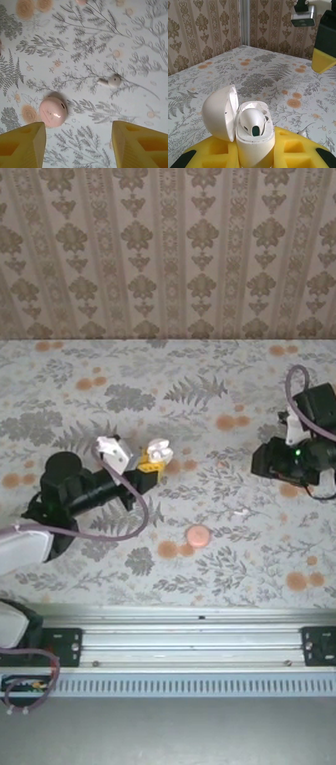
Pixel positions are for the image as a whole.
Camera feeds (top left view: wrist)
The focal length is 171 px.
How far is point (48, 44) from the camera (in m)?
0.28
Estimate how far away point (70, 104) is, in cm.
27.4
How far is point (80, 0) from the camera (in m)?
0.23
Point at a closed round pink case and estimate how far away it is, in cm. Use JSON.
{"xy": [53, 110], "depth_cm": 26.6}
